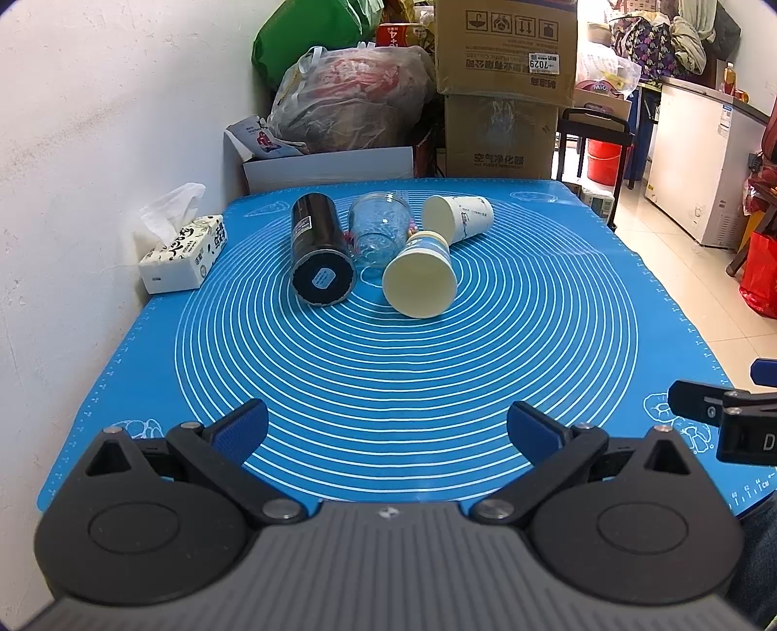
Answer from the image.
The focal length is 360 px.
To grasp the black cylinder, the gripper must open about 6.0 centimeters.
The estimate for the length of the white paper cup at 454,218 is 9.2 centimeters.
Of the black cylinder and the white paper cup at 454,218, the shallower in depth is the black cylinder.
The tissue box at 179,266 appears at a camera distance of 40.3 centimeters.
